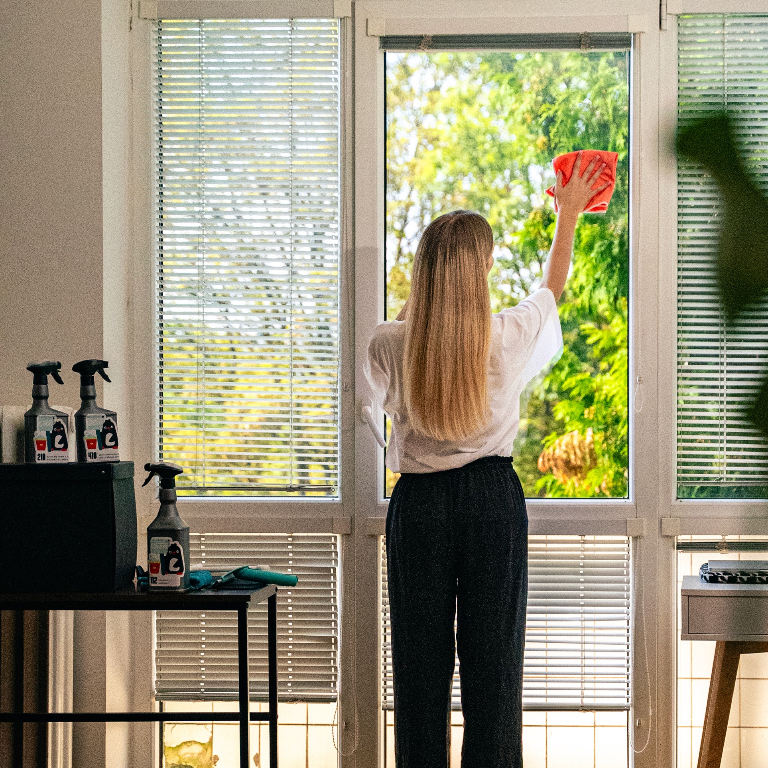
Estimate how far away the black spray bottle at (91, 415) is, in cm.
296.3
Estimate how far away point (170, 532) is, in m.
2.799
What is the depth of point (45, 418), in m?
2.916
